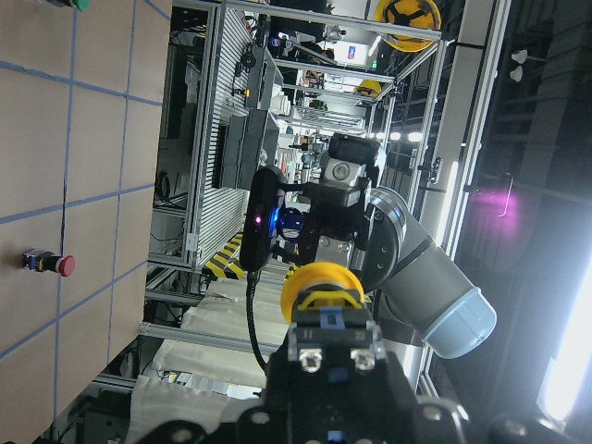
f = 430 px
greater camera distance (pixel column 359, row 339, the button at pixel column 66, row 265): the button at pixel column 66, row 265
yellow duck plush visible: no
